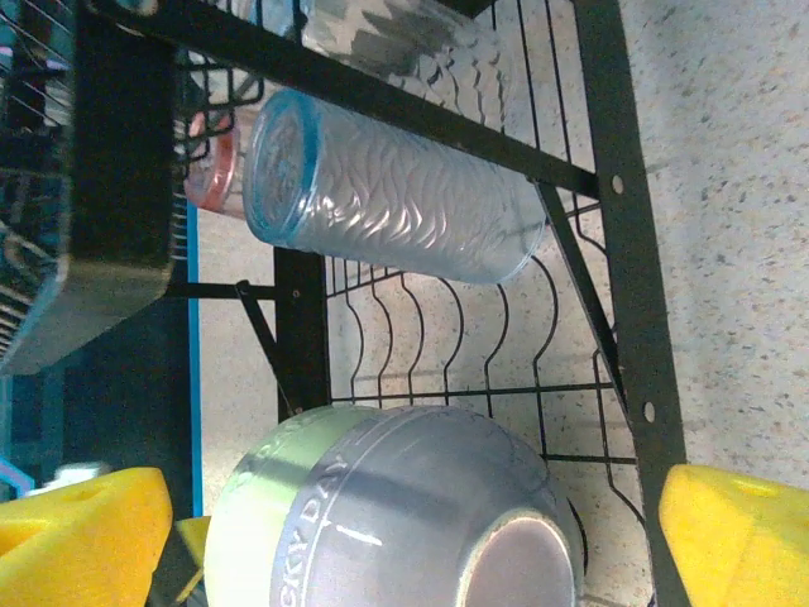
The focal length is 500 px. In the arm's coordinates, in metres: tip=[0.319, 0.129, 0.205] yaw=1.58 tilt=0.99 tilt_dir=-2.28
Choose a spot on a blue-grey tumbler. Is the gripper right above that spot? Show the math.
Blue-grey tumbler: at (391, 191)
Where the gripper would land: (739, 417)
Offset right in the image ≈ -0.088 m
Offset up in the image ≈ 0.099 m
Image right, in the arm's axes = (cos(yaw), sin(yaw)) = (cos(1.58), sin(1.58)) = (-0.009, 1.000)
Image up, in the arm's axes = (-sin(yaw), cos(yaw)) = (-1.000, -0.009)
Move = offset right · image right + offset up · image up = -0.088 · (-0.009, 1.000) + 0.099 · (-1.000, -0.009) = (-0.098, -0.089) m
Goal = tip + move = (0.319, 0.129) + (-0.098, -0.089) = (0.221, 0.040) m
Length of the move = √((-0.098)² + (-0.089)²) = 0.132 m
Lined up (within 0.02 m)? 0.132 ≥ 0.02, so no
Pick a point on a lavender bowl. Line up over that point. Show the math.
Lavender bowl: at (429, 507)
Where the gripper would land: (739, 417)
Offset right in the image ≈ -0.069 m
Offset up in the image ≈ -0.029 m
Image right, in the arm's axes = (cos(yaw), sin(yaw)) = (cos(1.58), sin(1.58)) = (-0.009, 1.000)
Image up, in the arm's axes = (-sin(yaw), cos(yaw)) = (-1.000, -0.009)
Move = offset right · image right + offset up · image up = -0.069 · (-0.009, 1.000) + (-0.029) · (-1.000, -0.009) = (0.030, -0.069) m
Goal = tip + move = (0.319, 0.129) + (0.030, -0.069) = (0.349, 0.060) m
Length of the move = √(0.030² + (-0.069)²) = 0.075 m
Lined up before the move (within 0.02 m)? 0.075 ≥ 0.02, so no
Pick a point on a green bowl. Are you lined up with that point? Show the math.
Green bowl: at (252, 507)
Where the gripper would land: (739, 417)
Offset right in the image ≈ -0.163 m
Offset up in the image ≈ -0.043 m
Image right, in the arm's axes = (cos(yaw), sin(yaw)) = (cos(1.58), sin(1.58)) = (-0.009, 1.000)
Image up, in the arm's axes = (-sin(yaw), cos(yaw)) = (-1.000, -0.009)
Move = offset right · image right + offset up · image up = -0.163 · (-0.009, 1.000) + (-0.043) · (-1.000, -0.009) = (0.044, -0.163) m
Goal = tip + move = (0.319, 0.129) + (0.044, -0.163) = (0.363, -0.034) m
Length of the move = √(0.044² + (-0.163)²) = 0.169 m
Lined up (within 0.02 m)? 0.169 ≥ 0.02, so no
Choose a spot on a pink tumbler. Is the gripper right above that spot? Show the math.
Pink tumbler: at (211, 159)
Where the gripper would land: (739, 417)
Offset right in the image ≈ -0.192 m
Offset up in the image ≈ 0.137 m
Image right, in the arm's axes = (cos(yaw), sin(yaw)) = (cos(1.58), sin(1.58)) = (-0.009, 1.000)
Image up, in the arm's axes = (-sin(yaw), cos(yaw)) = (-1.000, -0.009)
Move = offset right · image right + offset up · image up = -0.192 · (-0.009, 1.000) + 0.137 · (-1.000, -0.009) = (-0.135, -0.193) m
Goal = tip + move = (0.319, 0.129) + (-0.135, -0.193) = (0.184, -0.064) m
Length of the move = √((-0.135)² + (-0.193)²) = 0.236 m
Lined up (within 0.02 m)? 0.236 ≥ 0.02, so no
